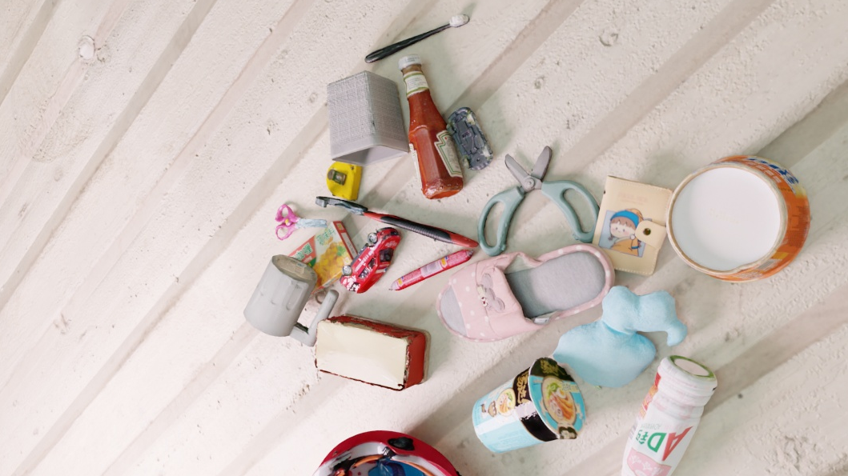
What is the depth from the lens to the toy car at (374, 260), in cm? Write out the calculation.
Opposite edges: (396, 229), (348, 290)
True span across the line of sight ≈ 11.7 cm
Span in the image = √((396 − 348)² + (290 − 229)²) = 78 px
Focal length ≈ 730 px
Depth = focal length × true span ÷ span in the image = 730 × 11.7 ÷ 78 = 109.5 cm
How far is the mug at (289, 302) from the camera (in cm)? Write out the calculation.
Opposite edges: (306, 264), (269, 335)
True span across the line of sight ≈ 12.5 cm
Span in the image = √((306 − 269)² + (335 − 264)²) = 80 px
Depth = focal length × true span ÷ span in the image = 730 × 12.5 ÷ 80 = 114.1 cm
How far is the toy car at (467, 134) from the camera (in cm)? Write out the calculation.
Opposite edges: (456, 109), (483, 168)
True span across the line of sight ≈ 9.0 cm
Span in the image = √((483 − 456)² + (168 − 109)²) = 65 px
Depth = focal length × true span ÷ span in the image = 730 × 9.0 ÷ 65 = 101.1 cm
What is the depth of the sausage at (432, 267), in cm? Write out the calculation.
Opposite edges: (390, 287), (474, 250)
True span across the line of sight ≈ 13.3 cm
Span in the image = √((474 − 390)² + (287 − 250)²) = 92 px
Depth = focal length × true span ÷ span in the image = 730 × 13.3 ÷ 92 = 105.5 cm
